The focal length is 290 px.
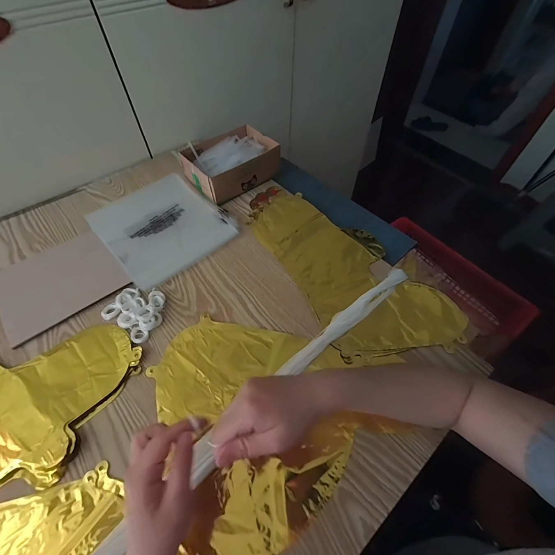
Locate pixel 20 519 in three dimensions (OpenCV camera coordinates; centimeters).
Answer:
(-28.2, 26.6, 32.0)

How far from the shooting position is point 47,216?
0.595 m

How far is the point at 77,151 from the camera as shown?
629 millimetres

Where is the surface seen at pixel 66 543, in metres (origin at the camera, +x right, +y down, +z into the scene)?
(-0.224, 0.283, 0.309)

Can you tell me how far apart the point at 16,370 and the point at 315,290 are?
45.6 cm

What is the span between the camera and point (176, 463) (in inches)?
9.83

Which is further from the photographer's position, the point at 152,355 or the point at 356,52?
the point at 356,52

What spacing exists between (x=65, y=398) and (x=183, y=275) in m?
0.239

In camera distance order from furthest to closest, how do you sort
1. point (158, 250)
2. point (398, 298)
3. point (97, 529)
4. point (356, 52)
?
point (356, 52)
point (158, 250)
point (398, 298)
point (97, 529)

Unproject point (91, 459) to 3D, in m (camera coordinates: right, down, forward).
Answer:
(-0.228, 0.222, 0.357)

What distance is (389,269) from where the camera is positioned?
0.524 metres

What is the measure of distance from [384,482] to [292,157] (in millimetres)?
954

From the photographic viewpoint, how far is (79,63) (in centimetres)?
53.7

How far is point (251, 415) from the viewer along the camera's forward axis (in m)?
0.249

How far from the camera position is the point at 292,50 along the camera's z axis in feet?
2.661

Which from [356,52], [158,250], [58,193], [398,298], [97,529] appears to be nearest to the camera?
[97,529]

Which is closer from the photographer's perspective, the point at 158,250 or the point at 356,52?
the point at 158,250

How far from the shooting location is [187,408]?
0.389 metres

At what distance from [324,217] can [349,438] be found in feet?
1.304

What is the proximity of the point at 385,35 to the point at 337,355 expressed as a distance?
3.835ft

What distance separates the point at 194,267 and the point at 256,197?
0.704 ft

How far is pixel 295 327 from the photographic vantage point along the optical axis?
46.1 cm

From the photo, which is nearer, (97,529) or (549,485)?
(549,485)
